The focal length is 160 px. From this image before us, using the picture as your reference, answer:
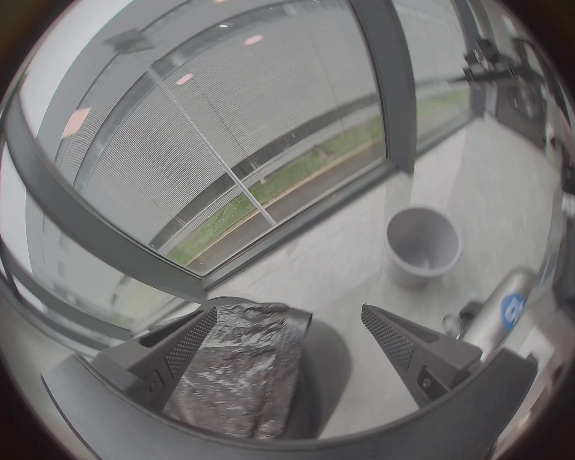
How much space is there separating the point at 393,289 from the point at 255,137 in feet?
2.527

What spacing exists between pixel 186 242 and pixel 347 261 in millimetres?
776

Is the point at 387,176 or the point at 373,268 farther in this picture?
the point at 387,176

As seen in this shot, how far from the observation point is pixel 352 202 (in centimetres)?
79.3

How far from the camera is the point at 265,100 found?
0.453 metres

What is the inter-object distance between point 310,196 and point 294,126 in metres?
0.358

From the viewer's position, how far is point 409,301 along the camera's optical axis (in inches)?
17.10

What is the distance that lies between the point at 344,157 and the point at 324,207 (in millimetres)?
284

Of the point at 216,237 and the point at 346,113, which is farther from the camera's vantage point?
the point at 216,237

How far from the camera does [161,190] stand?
50.8 centimetres

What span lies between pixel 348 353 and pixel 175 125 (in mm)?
992

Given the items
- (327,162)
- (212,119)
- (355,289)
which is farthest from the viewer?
(327,162)

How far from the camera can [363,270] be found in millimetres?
578

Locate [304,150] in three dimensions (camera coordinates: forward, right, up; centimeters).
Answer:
(63.3, 7.3, 35.0)

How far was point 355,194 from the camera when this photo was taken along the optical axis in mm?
783

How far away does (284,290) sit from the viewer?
675 mm

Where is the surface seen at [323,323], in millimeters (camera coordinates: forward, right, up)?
(528, 136, -355)

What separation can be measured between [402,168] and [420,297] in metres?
0.691

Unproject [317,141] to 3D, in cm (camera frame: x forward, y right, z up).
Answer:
(62.2, 13.3, 39.4)

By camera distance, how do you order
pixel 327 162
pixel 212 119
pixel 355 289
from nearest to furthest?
pixel 212 119
pixel 355 289
pixel 327 162

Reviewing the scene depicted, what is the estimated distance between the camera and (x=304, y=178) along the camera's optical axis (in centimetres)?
72.0

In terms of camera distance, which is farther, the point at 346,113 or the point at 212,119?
the point at 346,113

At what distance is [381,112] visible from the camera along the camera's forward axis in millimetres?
590
